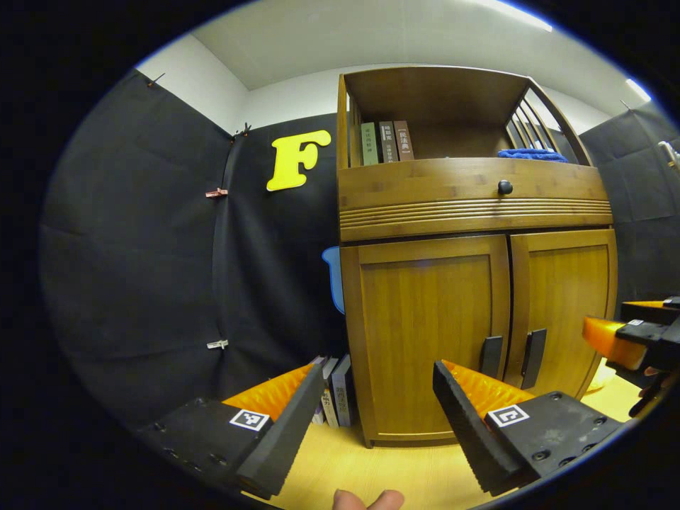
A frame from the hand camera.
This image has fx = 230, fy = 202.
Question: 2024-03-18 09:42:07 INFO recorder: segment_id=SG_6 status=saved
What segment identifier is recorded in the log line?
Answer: The recorded segment identifier is SG_6.

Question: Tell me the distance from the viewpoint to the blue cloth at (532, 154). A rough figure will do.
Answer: I'd say 31 centimeters.

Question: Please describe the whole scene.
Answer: A brown wooden cabinet with an open upper shelf, a drawer and a pair of doors stands on a light-coloured surface, with books and a blue item on its shelf. Black fabric hangs behind it, bearing a yellow letter F and a partly hidden blue shape. Black and orange gripper jaws with printed markers appear in the foreground.

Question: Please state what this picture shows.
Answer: The picture shows a wide-angle view of a wooden cabinet standing before black fabric, with gripper jaws visible in the foreground.

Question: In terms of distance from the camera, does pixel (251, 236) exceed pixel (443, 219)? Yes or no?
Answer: yes

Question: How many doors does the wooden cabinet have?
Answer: The wooden cabinet has two doors.

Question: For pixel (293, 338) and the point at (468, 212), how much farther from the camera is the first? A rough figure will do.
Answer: About 52 centimeters further away.

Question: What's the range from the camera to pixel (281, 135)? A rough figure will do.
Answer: Close to 92 centimeters.

